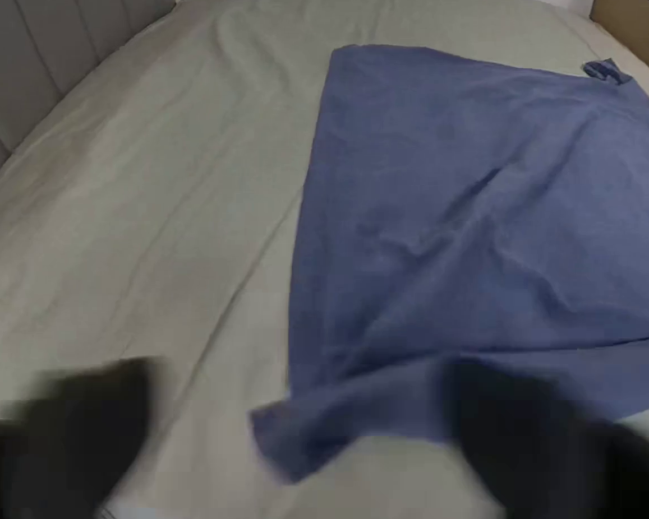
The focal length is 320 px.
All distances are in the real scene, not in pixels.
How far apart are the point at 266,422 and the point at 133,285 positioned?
5.44 inches

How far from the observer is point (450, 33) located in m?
0.427

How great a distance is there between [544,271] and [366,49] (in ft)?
1.219

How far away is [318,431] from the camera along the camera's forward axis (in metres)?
0.158

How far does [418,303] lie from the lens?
19.4cm

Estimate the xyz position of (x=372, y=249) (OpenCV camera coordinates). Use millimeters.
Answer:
(33, -7, 218)

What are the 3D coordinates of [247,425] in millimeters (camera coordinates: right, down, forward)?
(-42, 95, 163)

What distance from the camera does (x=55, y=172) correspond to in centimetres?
28.7

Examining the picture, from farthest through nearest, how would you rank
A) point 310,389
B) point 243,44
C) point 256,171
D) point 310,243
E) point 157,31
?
1. point 157,31
2. point 243,44
3. point 256,171
4. point 310,243
5. point 310,389

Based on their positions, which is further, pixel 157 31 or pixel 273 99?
pixel 157 31

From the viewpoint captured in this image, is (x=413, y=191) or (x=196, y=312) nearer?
(x=196, y=312)

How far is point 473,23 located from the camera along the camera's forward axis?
465mm

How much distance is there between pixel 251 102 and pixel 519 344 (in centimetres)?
34.2

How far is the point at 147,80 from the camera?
38.7 cm

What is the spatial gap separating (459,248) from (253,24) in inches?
21.80

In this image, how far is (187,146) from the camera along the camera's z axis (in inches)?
11.41

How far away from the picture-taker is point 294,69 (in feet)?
1.179

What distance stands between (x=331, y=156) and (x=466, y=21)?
20.02 inches

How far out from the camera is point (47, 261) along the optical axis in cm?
22.1

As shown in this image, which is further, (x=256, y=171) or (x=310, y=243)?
(x=256, y=171)

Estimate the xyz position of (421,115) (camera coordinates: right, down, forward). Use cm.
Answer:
(10.3, -14.6, 29.8)

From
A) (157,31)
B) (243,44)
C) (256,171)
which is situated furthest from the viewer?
(157,31)

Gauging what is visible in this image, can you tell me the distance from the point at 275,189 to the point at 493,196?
182 mm
